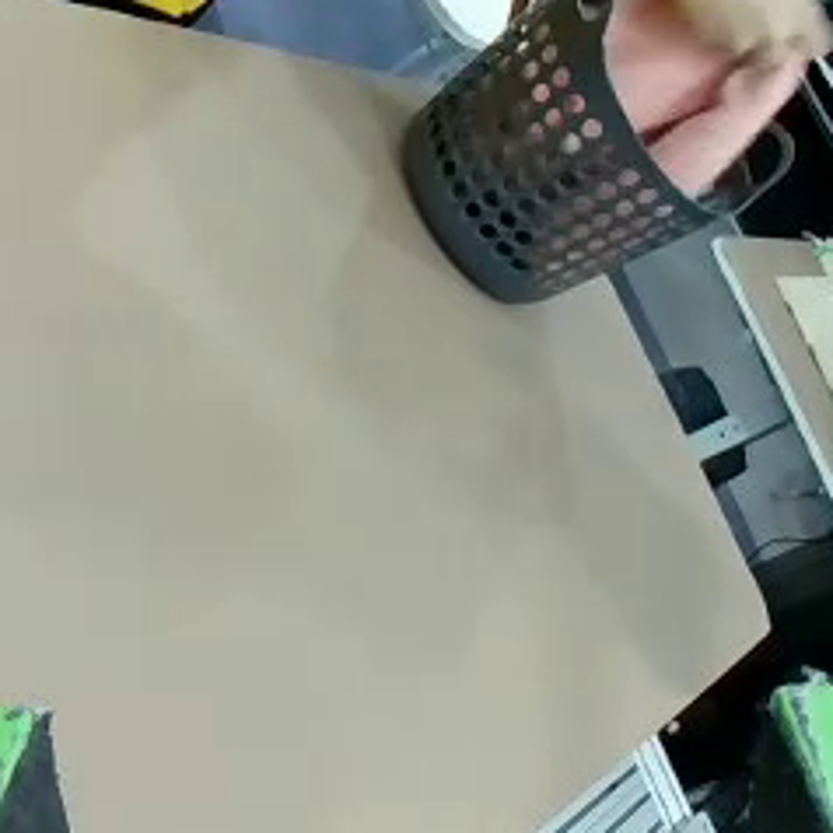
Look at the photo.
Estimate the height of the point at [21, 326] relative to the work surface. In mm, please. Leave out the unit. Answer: 0
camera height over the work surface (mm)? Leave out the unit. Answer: 447
